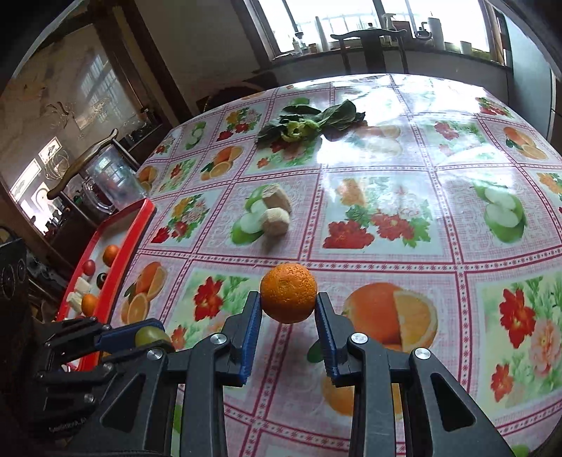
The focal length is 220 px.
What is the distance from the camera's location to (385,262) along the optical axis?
14.7 centimetres

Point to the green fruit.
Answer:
[151, 335]

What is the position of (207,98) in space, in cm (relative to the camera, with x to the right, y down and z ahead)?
(-68.5, -123.7, 147.8)

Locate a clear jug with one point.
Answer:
[112,183]

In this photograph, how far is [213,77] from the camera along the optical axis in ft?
4.300

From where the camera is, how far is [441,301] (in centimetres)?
11.3

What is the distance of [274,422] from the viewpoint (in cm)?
10.0

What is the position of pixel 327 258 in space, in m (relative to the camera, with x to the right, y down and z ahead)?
(0.032, 0.013, 0.167)

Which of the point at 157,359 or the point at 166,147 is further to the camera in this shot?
the point at 166,147

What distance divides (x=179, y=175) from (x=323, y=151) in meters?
0.295

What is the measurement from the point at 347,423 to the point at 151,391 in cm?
10.6

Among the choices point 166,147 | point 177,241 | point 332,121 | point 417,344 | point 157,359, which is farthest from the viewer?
point 166,147

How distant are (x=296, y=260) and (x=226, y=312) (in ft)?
0.232

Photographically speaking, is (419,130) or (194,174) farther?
(194,174)

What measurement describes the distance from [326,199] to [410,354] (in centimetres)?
16.7

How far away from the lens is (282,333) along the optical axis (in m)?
0.139

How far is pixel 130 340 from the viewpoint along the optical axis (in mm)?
119

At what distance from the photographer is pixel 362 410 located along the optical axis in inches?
1.75

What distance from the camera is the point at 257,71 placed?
124.1cm
